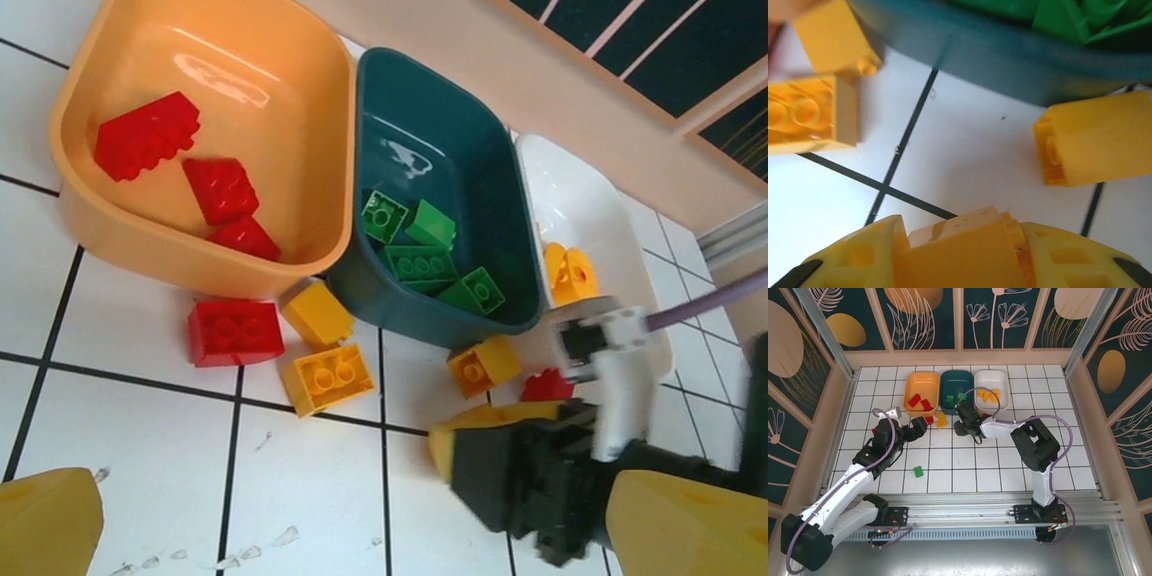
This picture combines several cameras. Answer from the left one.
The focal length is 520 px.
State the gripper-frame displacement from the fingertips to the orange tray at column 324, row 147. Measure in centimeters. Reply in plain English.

2.0 cm left, 0.9 cm up and 32.1 cm forward to reach the orange tray at column 324, row 147.

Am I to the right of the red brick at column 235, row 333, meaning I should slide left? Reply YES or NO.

YES

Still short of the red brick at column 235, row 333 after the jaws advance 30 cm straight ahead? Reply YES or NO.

NO

